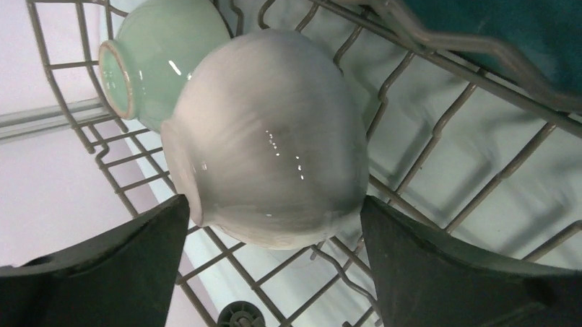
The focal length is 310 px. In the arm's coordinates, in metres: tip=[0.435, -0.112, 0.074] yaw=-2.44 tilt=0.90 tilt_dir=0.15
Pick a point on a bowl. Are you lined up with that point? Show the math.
Bowl: at (263, 142)
Going straight down, the gripper lands at: (272, 200)
Error right in the image ~ 0.011 m (as if seen from straight overhead; perspective puts the point's pixel left of the landing spot)
Error up in the image ~ 0.038 m
Image right, in the arm's axes = (cos(yaw), sin(yaw)) = (cos(-2.44), sin(-2.44)) = (-0.764, -0.645)
Image up, in the arm's axes = (-sin(yaw), cos(yaw)) = (0.645, -0.764)
Move = error right * image right + error up * image up = 0.011 * (-0.764, -0.645) + 0.038 * (0.645, -0.764) = (0.016, -0.036) m
New position = tip + move = (0.435, -0.112) + (0.016, -0.036) = (0.451, -0.148) m
Length of the move = sqrt(0.016**2 + (-0.036)**2) = 0.039 m
Lined up (within 0.02 m)? 0.039 >= 0.02, so no
